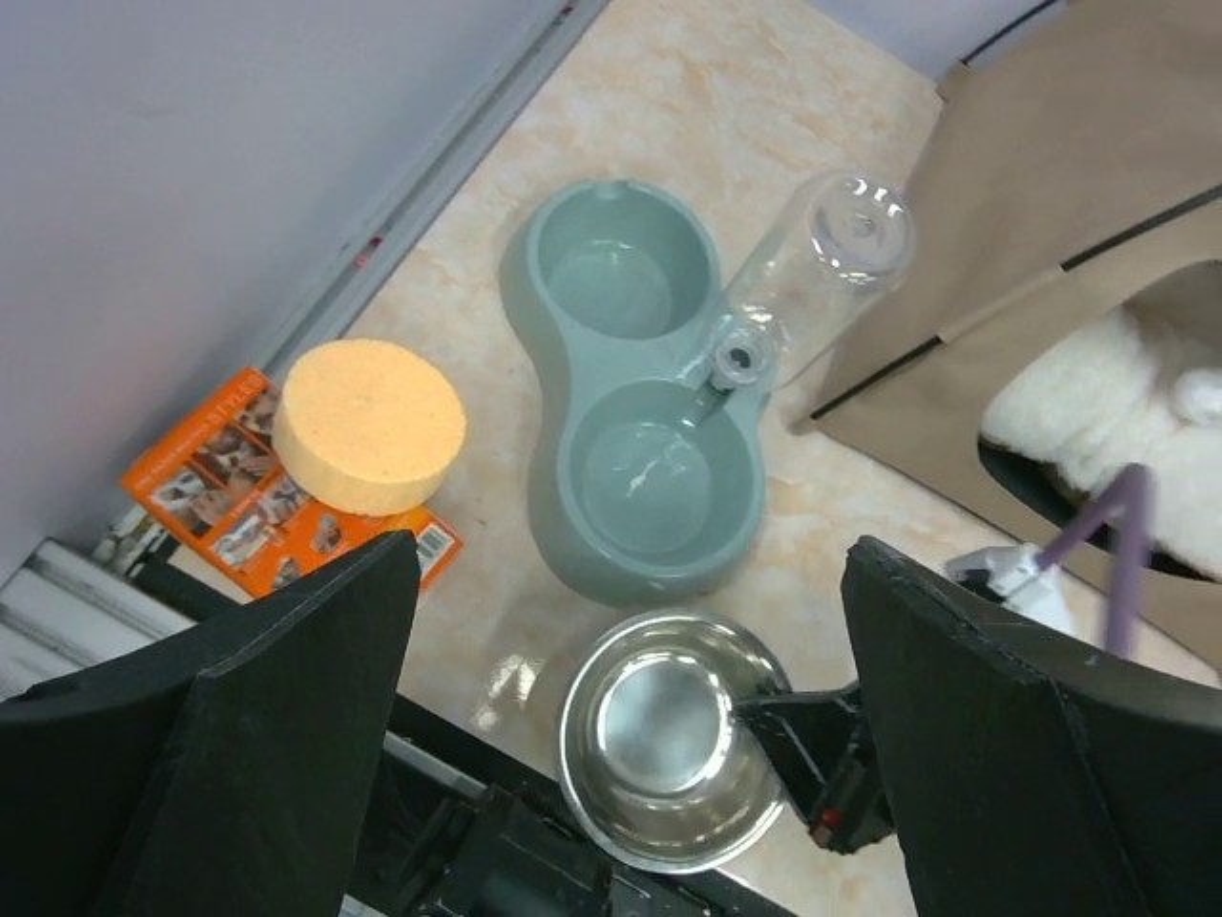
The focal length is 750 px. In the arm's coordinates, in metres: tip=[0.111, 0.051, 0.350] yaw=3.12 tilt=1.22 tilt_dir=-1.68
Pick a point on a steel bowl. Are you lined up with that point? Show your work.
Steel bowl: at (669, 782)
Where the gripper would land if it went straight down: (498, 669)
Gap right in the picture ≈ 0.097 m
Gap up in the picture ≈ -0.063 m
Picture right, in the arm's axes = (cos(yaw), sin(yaw)) = (cos(3.12), sin(3.12)) = (-1.000, 0.022)
Picture up, in the arm's axes = (-sin(yaw), cos(yaw)) = (-0.022, -1.000)
Move = gap right × picture right + gap up × picture up = 0.097 × (-1.000, 0.022) + (-0.063) × (-0.022, -1.000) = (-0.096, 0.065) m
Target = tip + move = (0.111, 0.051) + (-0.096, 0.065) = (0.015, 0.116) m
Distance to move = √((-0.096)² + 0.065²) = 0.116 m
Lined up (within 0.02 m)? 0.116 ≥ 0.02, so no
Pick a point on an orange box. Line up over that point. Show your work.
Orange box: at (210, 482)
Where the gripper would land if it went straight down: (498, 669)
Gap right in the picture ≈ -0.175 m
Gap up in the picture ≈ 0.099 m
Picture right, in the arm's axes = (cos(yaw), sin(yaw)) = (cos(3.12), sin(3.12)) = (-1.000, 0.022)
Picture up, in the arm's axes = (-sin(yaw), cos(yaw)) = (-0.022, -1.000)
Move = gap right × picture right + gap up × picture up = -0.175 × (-1.000, 0.022) + 0.099 × (-0.022, -1.000) = (0.173, -0.103) m
Target = tip + move = (0.111, 0.051) + (0.173, -0.103) = (0.284, -0.052) m
Distance to move = √(0.173² + (-0.103)²) = 0.201 m
Lined up before moving (within 0.02 m)? 0.201 ≥ 0.02, so no
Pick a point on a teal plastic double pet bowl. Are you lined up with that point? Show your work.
Teal plastic double pet bowl: at (646, 467)
Where the gripper would land if it went straight down: (498, 669)
Gap right in the picture ≈ 0.092 m
Gap up in the picture ≈ 0.135 m
Picture right, in the arm's axes = (cos(yaw), sin(yaw)) = (cos(3.12), sin(3.12)) = (-1.000, 0.022)
Picture up, in the arm's axes = (-sin(yaw), cos(yaw)) = (-0.022, -1.000)
Move = gap right × picture right + gap up × picture up = 0.092 × (-1.000, 0.022) + 0.135 × (-0.022, -1.000) = (-0.095, -0.133) m
Target = tip + move = (0.111, 0.051) + (-0.095, -0.133) = (0.016, -0.082) m
Distance to move = √((-0.095)² + (-0.133)²) = 0.163 m
Lined up (within 0.02 m)? 0.163 ≥ 0.02, so no
